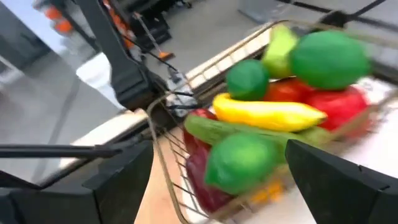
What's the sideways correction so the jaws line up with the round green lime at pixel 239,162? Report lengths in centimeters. 2.2 to the right
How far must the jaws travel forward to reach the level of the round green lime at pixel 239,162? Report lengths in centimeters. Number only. 4.6
